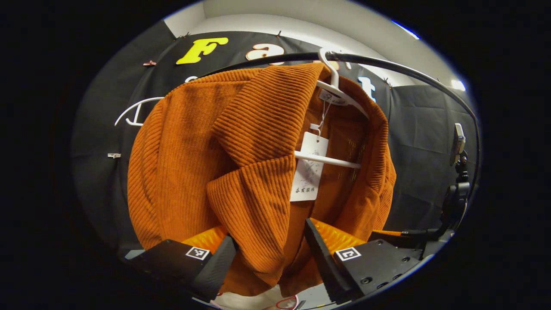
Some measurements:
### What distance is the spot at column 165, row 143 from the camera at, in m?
0.080

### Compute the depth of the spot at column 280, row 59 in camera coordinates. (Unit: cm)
15.9

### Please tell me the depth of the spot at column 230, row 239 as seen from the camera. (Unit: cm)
8.3

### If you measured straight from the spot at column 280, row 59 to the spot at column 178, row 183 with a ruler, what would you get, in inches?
8.7

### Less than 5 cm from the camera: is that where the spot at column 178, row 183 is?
no

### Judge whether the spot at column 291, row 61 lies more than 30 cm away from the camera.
no

